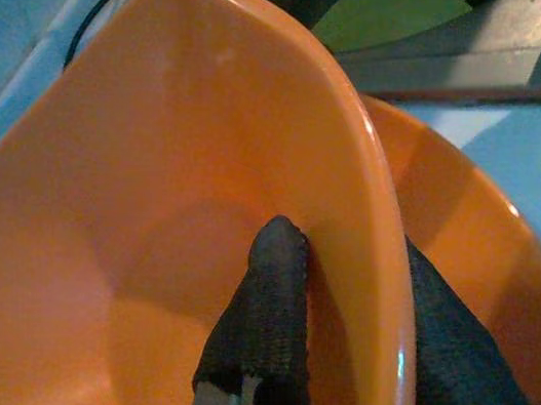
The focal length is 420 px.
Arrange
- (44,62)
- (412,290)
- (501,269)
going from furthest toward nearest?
(44,62), (501,269), (412,290)

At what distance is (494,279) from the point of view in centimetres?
10.3

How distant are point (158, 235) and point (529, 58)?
153 mm

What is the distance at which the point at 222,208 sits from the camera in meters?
0.146

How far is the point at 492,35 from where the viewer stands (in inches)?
6.17

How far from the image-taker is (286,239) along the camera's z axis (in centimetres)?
8.5

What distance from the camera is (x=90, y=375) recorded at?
16.8cm

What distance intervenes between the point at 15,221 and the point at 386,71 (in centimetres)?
16.5

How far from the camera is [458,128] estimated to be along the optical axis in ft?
0.509

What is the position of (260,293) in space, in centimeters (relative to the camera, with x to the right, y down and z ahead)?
(-0.2, 1.6, 7.0)

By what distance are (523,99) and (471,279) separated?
76mm

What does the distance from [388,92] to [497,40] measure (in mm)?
45

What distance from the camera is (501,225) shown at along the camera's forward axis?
0.348 feet

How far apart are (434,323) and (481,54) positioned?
13.5 centimetres

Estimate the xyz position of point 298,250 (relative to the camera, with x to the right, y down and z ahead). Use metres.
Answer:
(0.006, 0.010, 0.083)

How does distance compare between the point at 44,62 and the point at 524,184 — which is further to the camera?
the point at 44,62

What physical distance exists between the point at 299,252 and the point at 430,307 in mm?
28

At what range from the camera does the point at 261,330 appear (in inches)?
2.48

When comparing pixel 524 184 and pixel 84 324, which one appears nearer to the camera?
pixel 524 184

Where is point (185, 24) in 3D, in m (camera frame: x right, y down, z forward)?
(-0.023, -0.049, 0.116)

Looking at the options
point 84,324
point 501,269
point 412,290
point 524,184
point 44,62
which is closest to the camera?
point 412,290

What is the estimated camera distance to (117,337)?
16.9 centimetres

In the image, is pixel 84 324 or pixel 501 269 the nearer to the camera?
pixel 501 269
